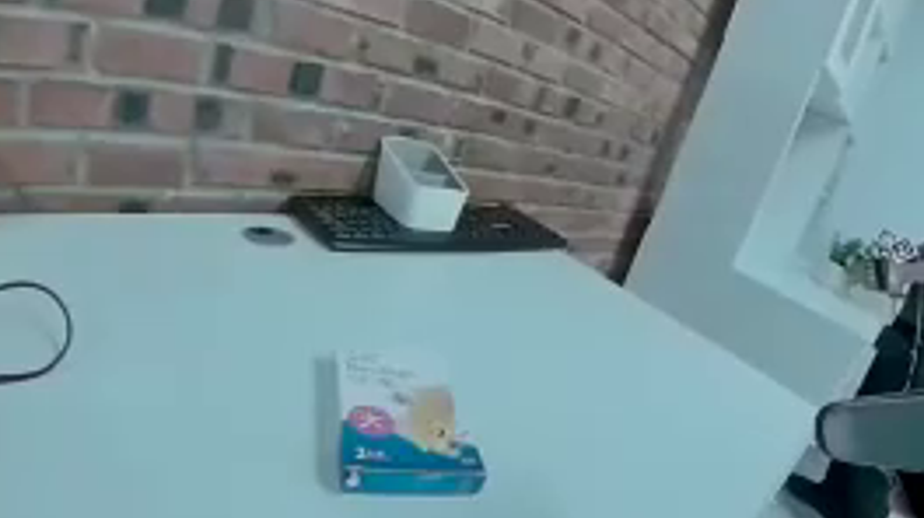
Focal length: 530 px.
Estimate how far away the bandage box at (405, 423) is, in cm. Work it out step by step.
True size ≈ 7.7 cm
Edges: (337, 423), (456, 423)
Apparent size = 456 − 337 = 119 px
Distance from the camera = focal length × true size ÷ apparent size = 530 × 7.7 ÷ 119 = 34.3 cm
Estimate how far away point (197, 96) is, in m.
0.506
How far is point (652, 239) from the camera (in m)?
1.309
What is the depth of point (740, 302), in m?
1.190
